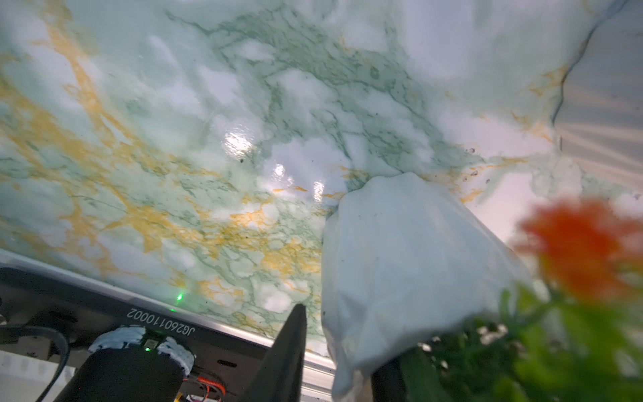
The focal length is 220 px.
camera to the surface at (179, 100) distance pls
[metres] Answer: I'd say 0.106 m.
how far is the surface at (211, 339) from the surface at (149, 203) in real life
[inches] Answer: 4.4 in
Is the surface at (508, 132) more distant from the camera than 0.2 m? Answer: no
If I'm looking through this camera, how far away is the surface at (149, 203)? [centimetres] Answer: It's 12.8 cm away.
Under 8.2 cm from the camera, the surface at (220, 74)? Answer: no
